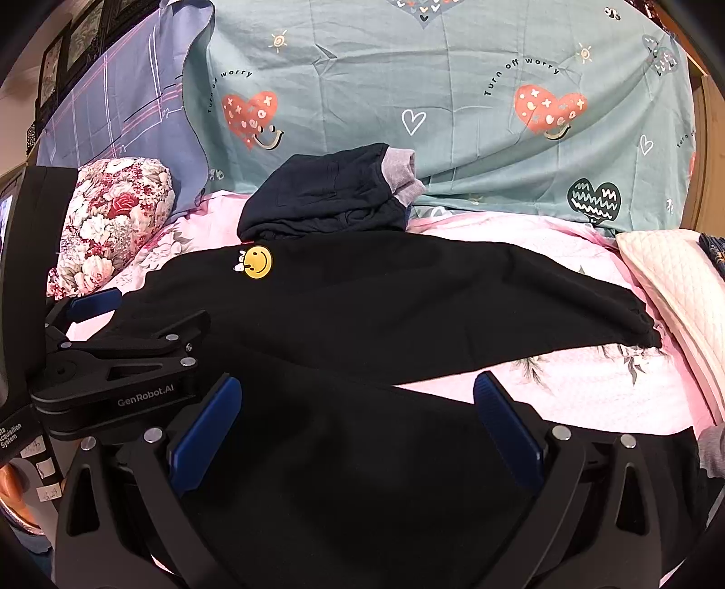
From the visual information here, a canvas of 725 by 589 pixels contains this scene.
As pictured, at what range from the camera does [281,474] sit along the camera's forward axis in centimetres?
15.6

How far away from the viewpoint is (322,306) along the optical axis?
0.27 m

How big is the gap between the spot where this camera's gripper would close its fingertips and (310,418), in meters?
0.09

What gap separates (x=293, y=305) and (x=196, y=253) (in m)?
0.21

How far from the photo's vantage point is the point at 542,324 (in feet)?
0.86

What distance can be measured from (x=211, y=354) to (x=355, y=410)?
140mm

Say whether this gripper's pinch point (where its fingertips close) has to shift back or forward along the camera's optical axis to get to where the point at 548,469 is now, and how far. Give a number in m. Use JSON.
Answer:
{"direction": "back", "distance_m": 0.076}

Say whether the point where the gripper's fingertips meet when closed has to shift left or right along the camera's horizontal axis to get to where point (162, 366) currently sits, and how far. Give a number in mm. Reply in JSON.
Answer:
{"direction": "left", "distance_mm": 88}

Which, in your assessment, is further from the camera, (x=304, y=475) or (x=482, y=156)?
(x=482, y=156)

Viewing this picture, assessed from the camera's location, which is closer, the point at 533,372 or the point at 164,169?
the point at 533,372

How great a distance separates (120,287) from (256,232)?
297 millimetres

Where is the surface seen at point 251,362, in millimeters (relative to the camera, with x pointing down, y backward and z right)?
(57, -222, -92)

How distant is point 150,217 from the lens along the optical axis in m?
0.47

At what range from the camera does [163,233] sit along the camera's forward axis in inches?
19.80

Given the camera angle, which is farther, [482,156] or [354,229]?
[482,156]

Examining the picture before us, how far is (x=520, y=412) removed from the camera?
0.252 ft

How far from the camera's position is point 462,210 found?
1.525 ft

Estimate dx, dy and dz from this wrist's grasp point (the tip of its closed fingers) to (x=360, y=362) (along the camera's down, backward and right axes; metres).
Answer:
(0.022, -0.110, 0.000)

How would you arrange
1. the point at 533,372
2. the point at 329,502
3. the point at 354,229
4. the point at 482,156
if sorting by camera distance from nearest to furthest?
the point at 329,502 < the point at 533,372 < the point at 354,229 < the point at 482,156

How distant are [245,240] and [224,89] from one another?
1.331ft

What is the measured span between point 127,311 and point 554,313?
1.785 feet

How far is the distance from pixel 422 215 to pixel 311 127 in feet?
0.92

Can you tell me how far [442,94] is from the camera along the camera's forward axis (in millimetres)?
385

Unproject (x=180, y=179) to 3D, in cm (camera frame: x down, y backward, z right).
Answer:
(-28.2, -53.2, -43.2)

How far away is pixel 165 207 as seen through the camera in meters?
0.51

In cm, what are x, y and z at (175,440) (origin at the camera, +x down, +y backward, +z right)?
(4.2, -6.0, -5.4)

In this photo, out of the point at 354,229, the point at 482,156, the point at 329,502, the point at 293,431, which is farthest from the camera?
the point at 482,156
